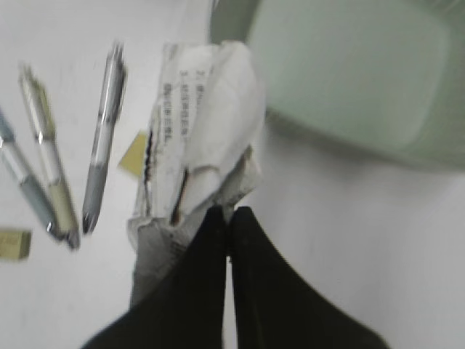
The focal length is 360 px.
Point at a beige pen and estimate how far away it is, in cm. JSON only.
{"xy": [34, 94], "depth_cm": 29.1}
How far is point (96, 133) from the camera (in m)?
0.29
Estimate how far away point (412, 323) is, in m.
0.31
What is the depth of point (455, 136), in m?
0.27
